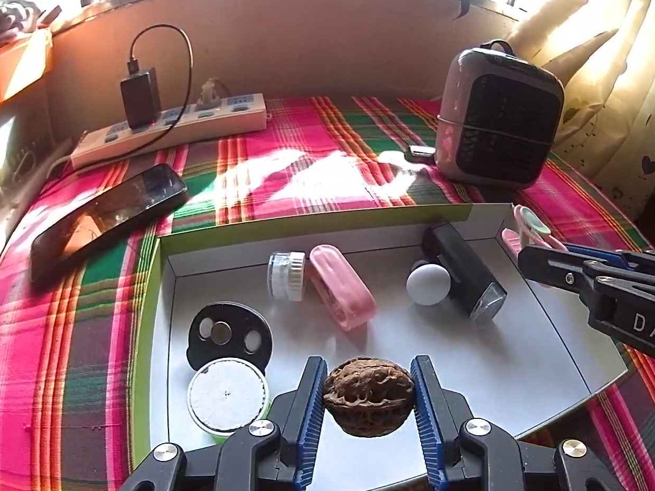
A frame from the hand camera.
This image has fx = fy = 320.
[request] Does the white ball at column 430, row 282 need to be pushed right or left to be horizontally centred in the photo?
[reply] Left
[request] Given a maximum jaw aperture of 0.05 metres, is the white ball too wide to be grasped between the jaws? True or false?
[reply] False
